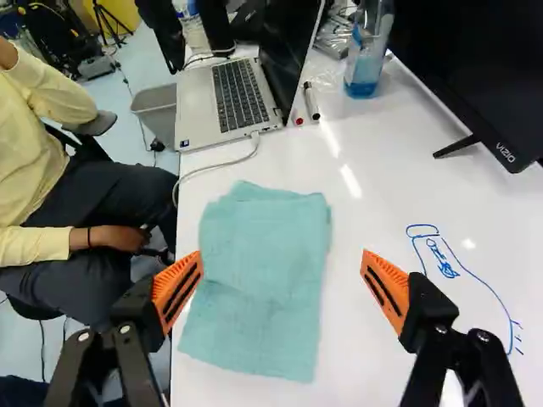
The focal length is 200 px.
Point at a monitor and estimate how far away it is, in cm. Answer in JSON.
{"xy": [484, 69], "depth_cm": 26.5}
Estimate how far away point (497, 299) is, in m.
0.230
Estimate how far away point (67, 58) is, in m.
2.259
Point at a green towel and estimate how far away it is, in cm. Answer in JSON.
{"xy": [259, 284], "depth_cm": 25.1}
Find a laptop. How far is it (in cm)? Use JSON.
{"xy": [233, 97], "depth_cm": 46.6}
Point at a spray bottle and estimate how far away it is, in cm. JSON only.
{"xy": [365, 51], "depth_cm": 37.1}
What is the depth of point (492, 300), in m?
0.230
